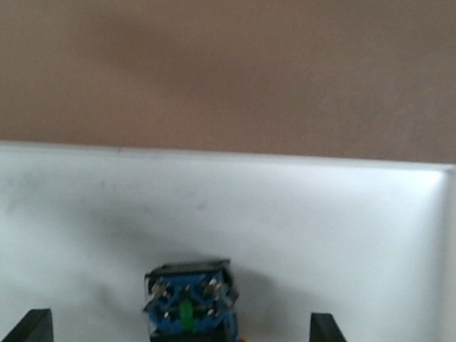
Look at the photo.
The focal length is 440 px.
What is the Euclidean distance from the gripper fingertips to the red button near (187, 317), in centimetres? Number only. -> 4.4
